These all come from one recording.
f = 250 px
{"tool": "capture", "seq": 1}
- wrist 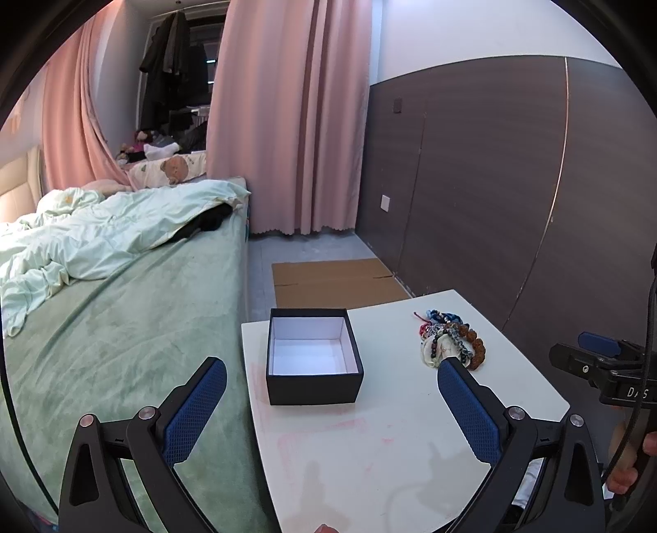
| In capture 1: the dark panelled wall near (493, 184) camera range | 698 millimeters |
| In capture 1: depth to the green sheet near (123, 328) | 327 millimeters |
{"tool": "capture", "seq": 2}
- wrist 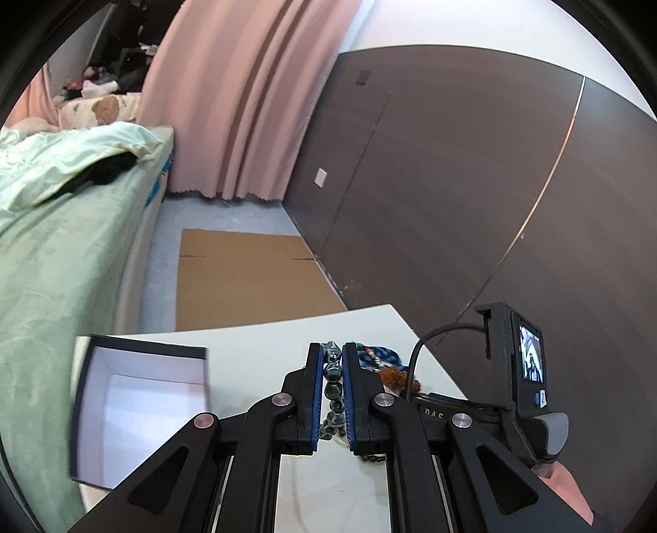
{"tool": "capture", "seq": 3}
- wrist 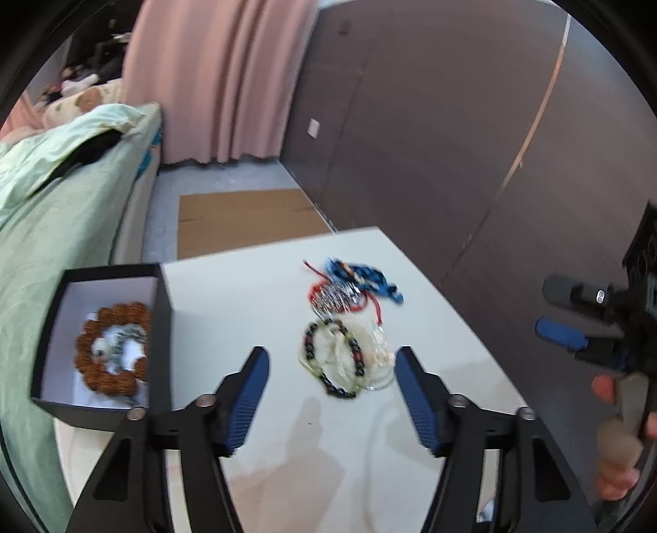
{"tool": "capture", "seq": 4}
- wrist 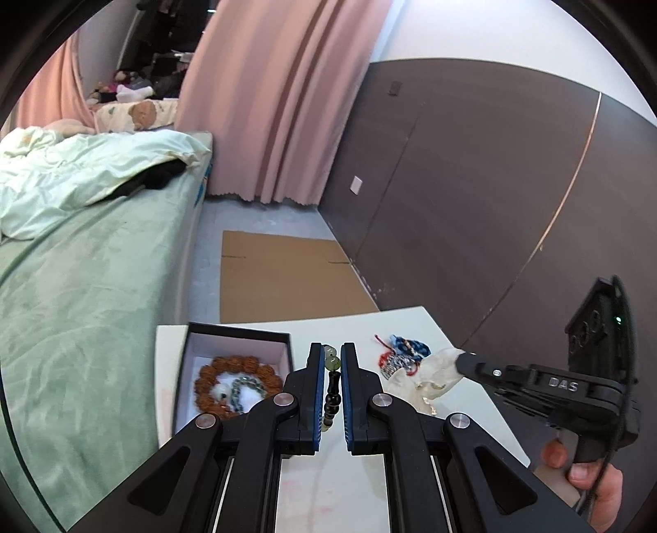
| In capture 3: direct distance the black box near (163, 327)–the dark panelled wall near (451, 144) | 735 millimeters |
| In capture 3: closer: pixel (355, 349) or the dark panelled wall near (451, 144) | pixel (355, 349) |
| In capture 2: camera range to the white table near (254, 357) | 247 millimeters |
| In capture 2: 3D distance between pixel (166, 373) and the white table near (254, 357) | 95 millimeters |
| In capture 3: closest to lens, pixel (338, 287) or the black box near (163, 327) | the black box near (163, 327) |
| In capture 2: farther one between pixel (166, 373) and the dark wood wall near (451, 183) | the dark wood wall near (451, 183) |
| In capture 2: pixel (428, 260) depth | 740 millimeters |
